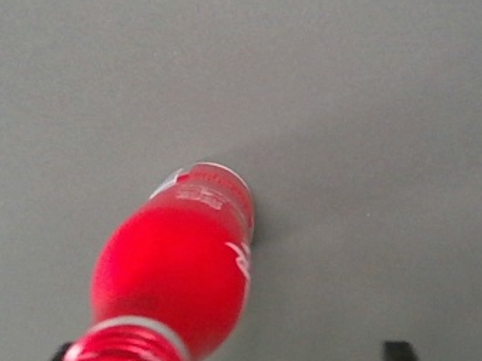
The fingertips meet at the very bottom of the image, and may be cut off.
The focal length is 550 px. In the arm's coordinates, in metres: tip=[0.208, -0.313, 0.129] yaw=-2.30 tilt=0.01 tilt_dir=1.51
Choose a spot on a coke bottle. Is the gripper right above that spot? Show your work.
Coke bottle: at (178, 278)
Going straight down, the gripper lands at: (252, 229)
Gap right in the picture ≈ -0.012 m
Gap up in the picture ≈ 0.025 m (measured parallel to the ground, though from here the point appears below the landing spot)
Picture right, in the arm's axes = (cos(yaw), sin(yaw)) = (cos(-2.30), sin(-2.30)) = (-0.666, -0.746)
Picture up, in the arm's axes = (-sin(yaw), cos(yaw)) = (0.746, -0.666)
Move = gap right · picture right + gap up · picture up = -0.012 · (-0.666, -0.746) + 0.025 · (0.746, -0.666) = (0.027, -0.008) m
Goal = tip + move = (0.208, -0.313) + (0.027, -0.008) = (0.235, -0.321) m
Distance to move = √(0.027² + (-0.008)²) = 0.028 m
Lined up (within 0.02 m)? 0.028 ≥ 0.02, so no
